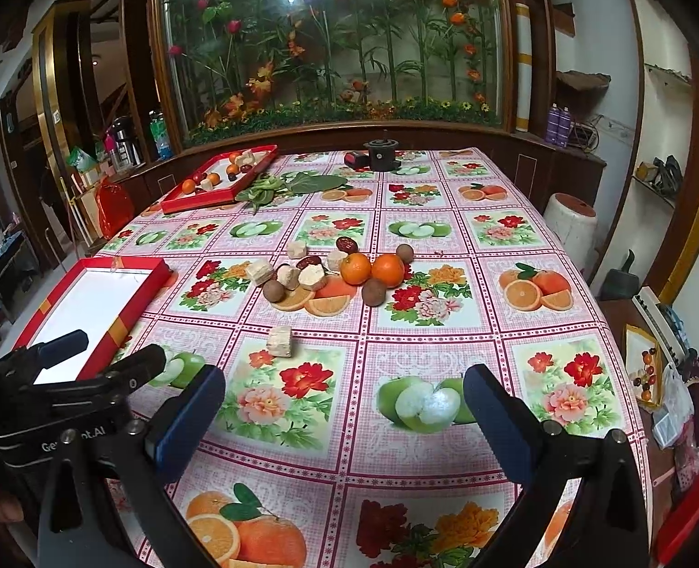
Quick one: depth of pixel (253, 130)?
1.076 m
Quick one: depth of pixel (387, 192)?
0.410 m
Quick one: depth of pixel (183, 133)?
1.079 m
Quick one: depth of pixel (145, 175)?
1.044 m
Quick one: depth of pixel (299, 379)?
0.187 m
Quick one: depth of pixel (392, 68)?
0.919 m
